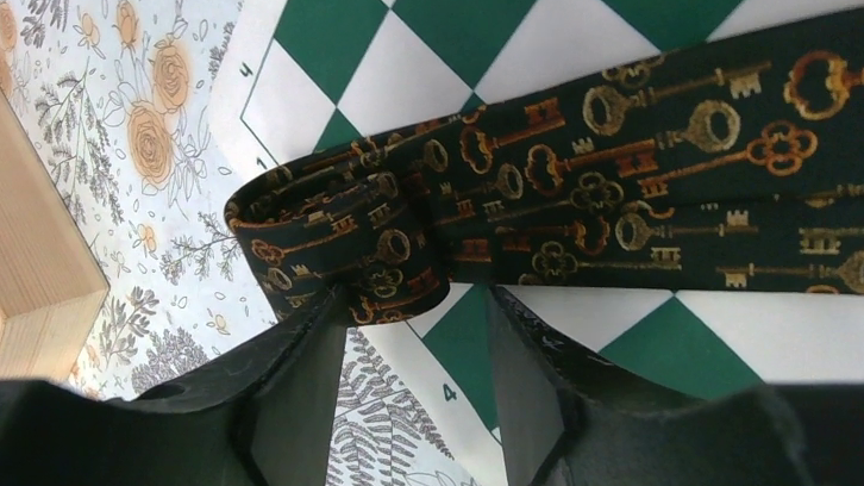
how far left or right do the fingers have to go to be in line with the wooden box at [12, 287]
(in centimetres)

Left 22.3 cm

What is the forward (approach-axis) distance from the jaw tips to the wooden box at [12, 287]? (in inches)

2.9 in

